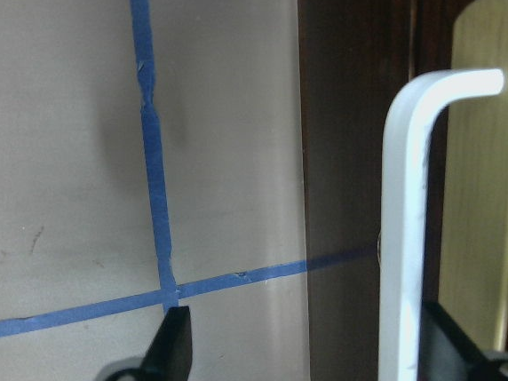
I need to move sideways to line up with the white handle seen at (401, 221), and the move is 27 mm to the right.
